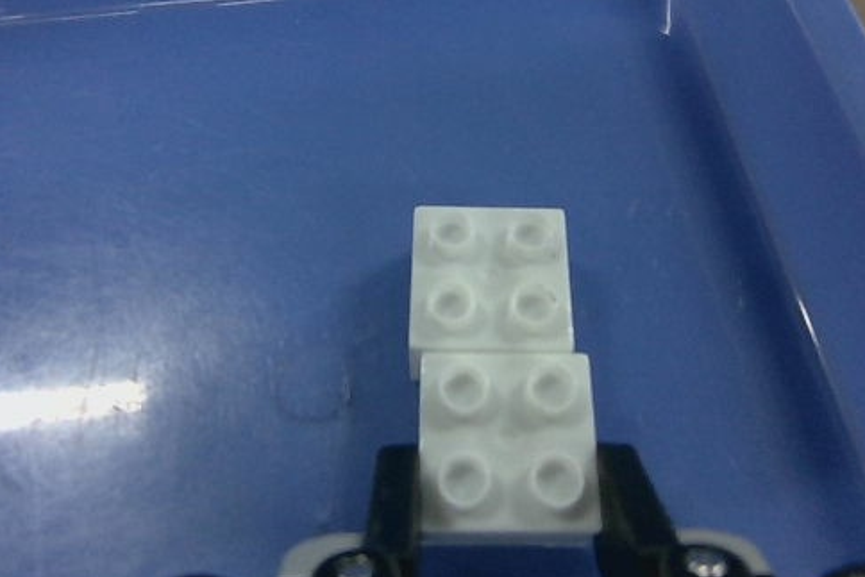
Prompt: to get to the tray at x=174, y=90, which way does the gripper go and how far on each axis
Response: Go 8.3 cm to the left, 7.9 cm up and 6.6 cm forward.

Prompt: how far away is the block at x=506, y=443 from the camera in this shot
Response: 14.7 cm, roughly.

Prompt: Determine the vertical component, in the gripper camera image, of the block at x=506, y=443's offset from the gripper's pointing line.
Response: Estimate: 1.6 cm up.

